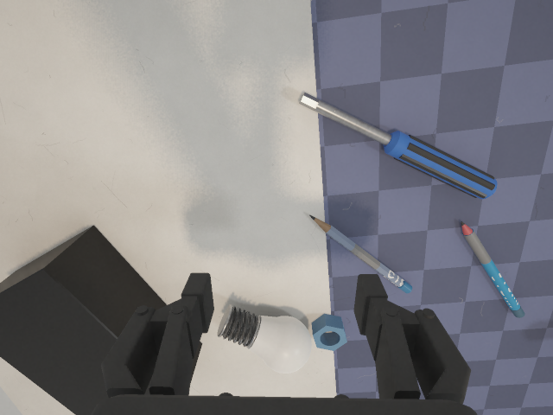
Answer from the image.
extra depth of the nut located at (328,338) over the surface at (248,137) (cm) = 6.5
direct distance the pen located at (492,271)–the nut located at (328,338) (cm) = 13.6
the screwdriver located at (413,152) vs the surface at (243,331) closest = screwdriver located at (413,152)
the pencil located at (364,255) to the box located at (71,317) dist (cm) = 20.1
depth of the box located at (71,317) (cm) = 20.1
